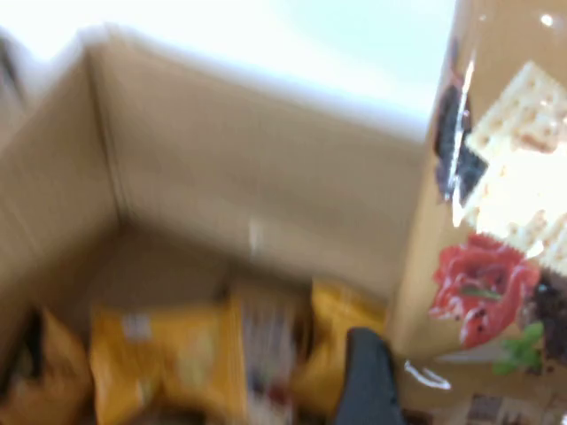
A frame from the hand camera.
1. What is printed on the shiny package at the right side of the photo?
It has pictures of food on it, including a pale square cracker dotted with small holes.
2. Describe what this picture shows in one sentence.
A shiny snack package is seen up close on the right, with a blurry open box holding yellow-orange packages behind it.
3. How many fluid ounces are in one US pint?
16 fluid ounces
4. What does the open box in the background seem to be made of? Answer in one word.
Cardboard
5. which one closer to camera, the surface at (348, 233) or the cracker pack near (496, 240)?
The cracker pack near (496, 240).
